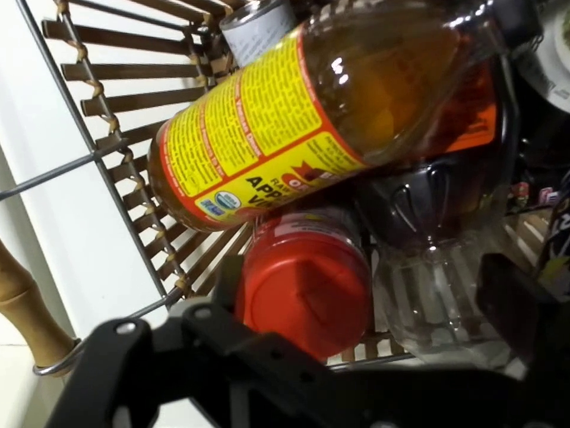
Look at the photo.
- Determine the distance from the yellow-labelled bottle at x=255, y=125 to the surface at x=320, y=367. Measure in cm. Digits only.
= 11.8
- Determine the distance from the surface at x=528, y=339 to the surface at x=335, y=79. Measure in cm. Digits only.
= 10.7
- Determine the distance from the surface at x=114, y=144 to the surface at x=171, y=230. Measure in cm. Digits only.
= 6.0
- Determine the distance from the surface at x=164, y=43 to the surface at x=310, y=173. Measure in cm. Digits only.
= 13.3
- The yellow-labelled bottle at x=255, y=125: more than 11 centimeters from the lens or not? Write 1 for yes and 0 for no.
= 1
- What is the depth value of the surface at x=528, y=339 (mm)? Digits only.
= 129
